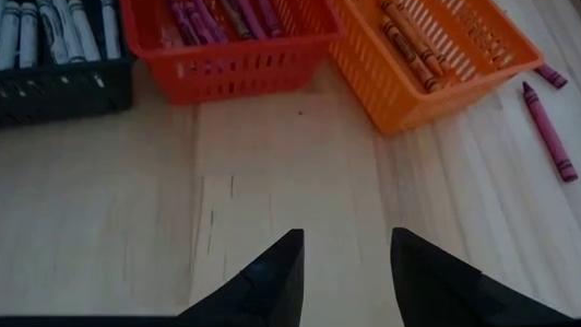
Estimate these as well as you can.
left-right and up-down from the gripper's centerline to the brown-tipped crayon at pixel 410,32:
67 mm to the right, 70 mm up
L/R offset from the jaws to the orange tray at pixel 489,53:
116 mm to the right
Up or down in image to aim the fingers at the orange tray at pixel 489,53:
Up
